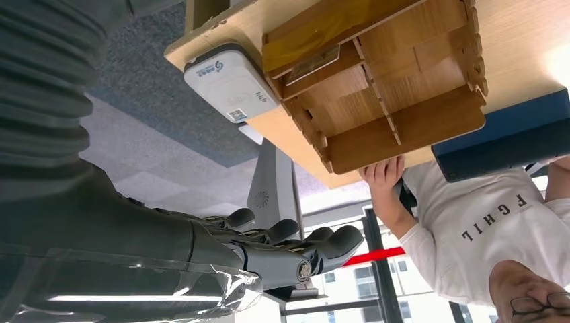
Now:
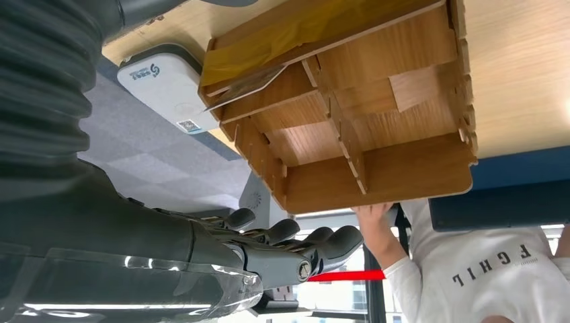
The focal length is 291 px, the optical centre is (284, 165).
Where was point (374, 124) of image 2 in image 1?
[400, 88]
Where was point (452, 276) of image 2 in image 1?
[461, 233]
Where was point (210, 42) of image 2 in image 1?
[263, 37]
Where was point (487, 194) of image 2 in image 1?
[487, 146]
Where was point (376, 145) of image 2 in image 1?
[401, 106]
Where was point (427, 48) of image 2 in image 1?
[444, 18]
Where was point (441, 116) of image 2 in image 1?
[453, 73]
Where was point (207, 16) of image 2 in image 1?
[261, 17]
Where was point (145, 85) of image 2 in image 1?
[209, 80]
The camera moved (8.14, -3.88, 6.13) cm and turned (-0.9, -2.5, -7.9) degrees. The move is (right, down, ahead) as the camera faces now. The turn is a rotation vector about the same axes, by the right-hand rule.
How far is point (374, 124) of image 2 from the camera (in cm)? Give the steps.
Same point in image 1: (400, 88)
Lens distortion: small
Without the rotation = (400, 88) rotated by (0.9, 2.5, 7.9) degrees = (426, 100)
Shift in x = 426 - 374 = 52 px
Pixels from centre = 426 - 284 = 142 px
Depth = (focal length · move right - pixels from centre · move ahead) / shift = (291 · 8.14 - 142 · 6.13) / 52 = (2368.74 - 870.46) / 52 = 1498.28 / 52 = 28.8 cm
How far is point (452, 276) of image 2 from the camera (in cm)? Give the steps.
Same point in image 1: (461, 233)
Lens distortion: small
Without the rotation = (461, 233) rotated by (0.9, 2.5, 7.9) degrees = (467, 255)
Shift in y = 255 - 276 = -21 px
Pixels from centre = 255 - 165 = 90 px
Depth = (focal length · move down - pixels from centre · move ahead) / shift = (291 · (-3.88) - 90 · 6.13) / (-21) = (-1129.08 - 551.7) / (-21) = -1680.78 / (-21) = 80.0 cm
